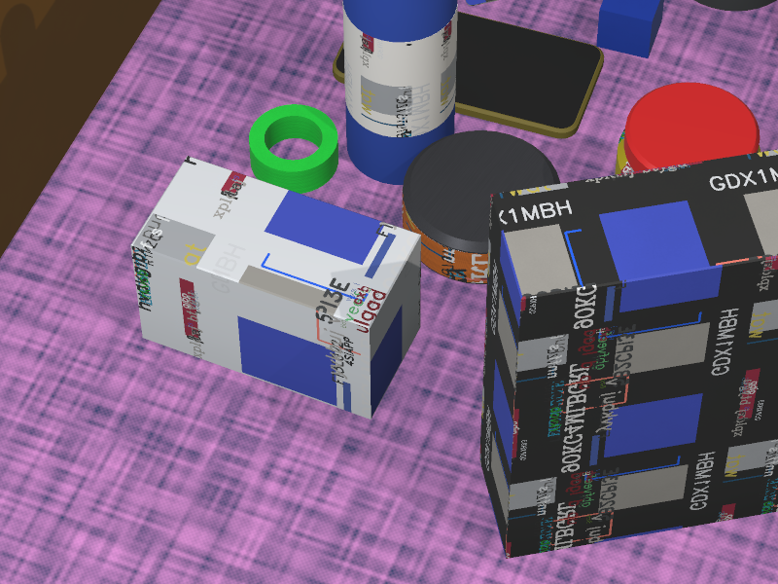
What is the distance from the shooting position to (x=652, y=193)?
3.878 feet

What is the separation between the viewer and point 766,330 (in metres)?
1.203

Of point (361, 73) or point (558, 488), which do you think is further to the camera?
point (361, 73)

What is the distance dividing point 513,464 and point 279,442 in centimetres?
15.9

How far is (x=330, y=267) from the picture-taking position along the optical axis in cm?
132.7

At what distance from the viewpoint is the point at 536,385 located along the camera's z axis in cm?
120.1

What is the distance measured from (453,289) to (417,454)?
107 mm

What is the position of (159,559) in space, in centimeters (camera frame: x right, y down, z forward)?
(-11.4, 13.2, 131.7)

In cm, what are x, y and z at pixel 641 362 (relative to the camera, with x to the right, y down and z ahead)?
(11.4, 3.2, 120.3)

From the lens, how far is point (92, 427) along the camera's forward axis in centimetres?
136.5

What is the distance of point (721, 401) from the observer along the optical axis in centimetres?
124.2

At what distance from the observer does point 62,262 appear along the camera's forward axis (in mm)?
1431

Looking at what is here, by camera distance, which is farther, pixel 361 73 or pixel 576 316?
pixel 361 73

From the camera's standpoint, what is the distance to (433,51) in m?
1.385

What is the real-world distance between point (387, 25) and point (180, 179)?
0.132m

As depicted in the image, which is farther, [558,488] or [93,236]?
[93,236]

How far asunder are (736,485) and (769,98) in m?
0.287
